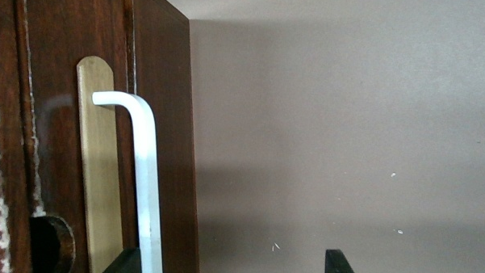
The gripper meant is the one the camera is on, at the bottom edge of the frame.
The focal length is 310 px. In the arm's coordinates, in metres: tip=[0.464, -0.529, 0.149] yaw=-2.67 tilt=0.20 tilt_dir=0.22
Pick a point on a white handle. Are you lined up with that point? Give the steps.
White handle: at (147, 208)
Spot straight below the gripper: (272, 202)
Error right in the image ≈ -0.050 m
Error up in the image ≈ 0.029 m
Image right, in the arm's axes = (cos(yaw), sin(yaw)) = (cos(-2.67), sin(-2.67)) = (-0.891, -0.454)
Image up, in the arm's axes = (-sin(yaw), cos(yaw)) = (0.454, -0.891)
Move = error right × image right + error up × image up = -0.050 × (-0.891, -0.454) + 0.029 × (0.454, -0.891) = (0.058, -0.003) m
Goal = tip + move = (0.464, -0.529) + (0.058, -0.003) = (0.522, -0.532) m
Distance to move = √(0.058² + (-0.003)²) = 0.058 m
Lined up (within 0.02 m)? 0.058 ≥ 0.02, so no
